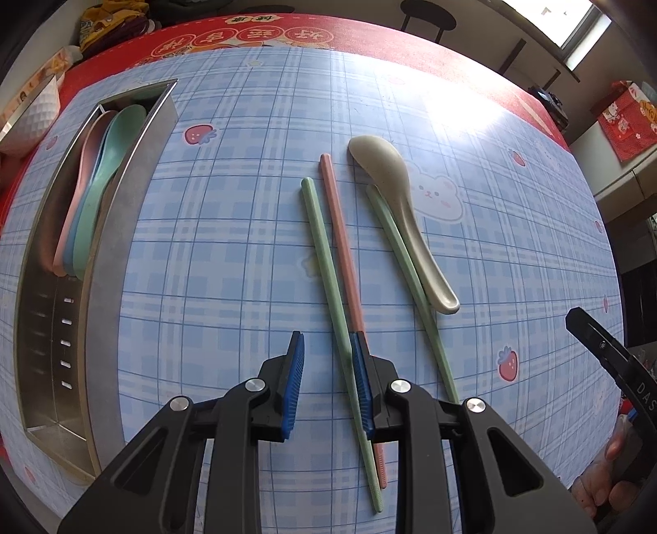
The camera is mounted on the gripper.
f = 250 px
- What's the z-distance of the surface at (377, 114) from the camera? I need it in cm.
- The depth is 19.8cm.
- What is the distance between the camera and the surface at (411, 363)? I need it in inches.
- Around 5.5in.
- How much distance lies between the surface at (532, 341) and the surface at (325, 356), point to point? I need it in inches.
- Straight line: 7.1in.
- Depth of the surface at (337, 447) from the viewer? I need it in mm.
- Approximately 119mm.
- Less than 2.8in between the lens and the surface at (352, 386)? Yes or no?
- No.
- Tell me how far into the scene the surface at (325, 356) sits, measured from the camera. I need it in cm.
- About 13.4cm from the camera.
